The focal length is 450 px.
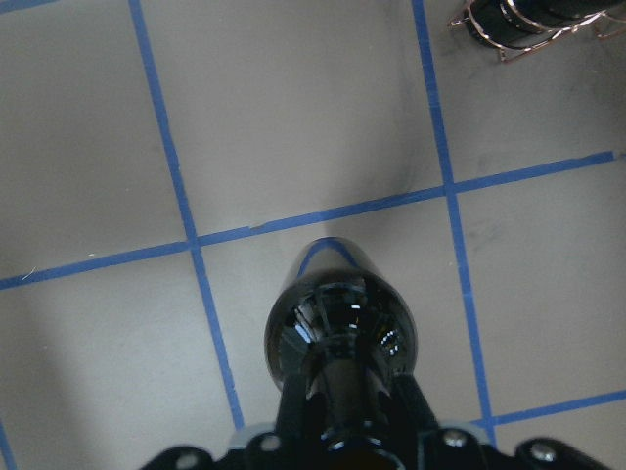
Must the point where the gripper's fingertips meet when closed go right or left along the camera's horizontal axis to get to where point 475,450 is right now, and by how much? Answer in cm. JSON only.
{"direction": "right", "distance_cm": 2.7}

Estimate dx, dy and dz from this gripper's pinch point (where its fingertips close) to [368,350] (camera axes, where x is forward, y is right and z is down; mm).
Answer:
(19, 9, -14)

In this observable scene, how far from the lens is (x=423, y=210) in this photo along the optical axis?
41.9 centimetres

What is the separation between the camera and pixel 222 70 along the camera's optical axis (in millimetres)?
399

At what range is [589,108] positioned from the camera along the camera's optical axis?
406 millimetres

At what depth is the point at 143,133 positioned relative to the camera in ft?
1.33

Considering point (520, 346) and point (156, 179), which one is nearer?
point (156, 179)

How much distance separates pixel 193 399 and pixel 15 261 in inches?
8.40

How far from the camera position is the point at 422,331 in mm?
437

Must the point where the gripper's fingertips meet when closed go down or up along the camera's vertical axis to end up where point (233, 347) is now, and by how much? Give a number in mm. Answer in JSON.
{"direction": "down", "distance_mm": 51}

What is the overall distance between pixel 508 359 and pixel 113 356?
38.4 cm

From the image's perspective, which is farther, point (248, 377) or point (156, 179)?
point (248, 377)

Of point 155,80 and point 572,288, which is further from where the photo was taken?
point 572,288

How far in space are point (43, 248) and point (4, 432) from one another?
0.646ft

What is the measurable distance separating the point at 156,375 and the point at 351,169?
274mm

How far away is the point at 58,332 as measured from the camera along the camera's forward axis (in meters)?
0.43

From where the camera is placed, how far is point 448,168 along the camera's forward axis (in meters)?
0.41

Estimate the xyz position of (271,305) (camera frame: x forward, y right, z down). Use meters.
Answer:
(0.431, -0.045, 0.070)

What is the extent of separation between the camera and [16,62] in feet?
1.30

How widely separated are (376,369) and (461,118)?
0.31 m

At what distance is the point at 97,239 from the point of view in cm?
42.1

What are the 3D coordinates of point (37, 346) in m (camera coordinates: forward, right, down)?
(0.436, -0.272, 0.110)

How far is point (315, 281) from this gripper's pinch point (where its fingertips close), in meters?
0.07

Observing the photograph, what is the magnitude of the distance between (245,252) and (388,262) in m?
0.14

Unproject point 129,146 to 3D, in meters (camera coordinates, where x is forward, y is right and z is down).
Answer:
(0.408, -0.171, -0.077)
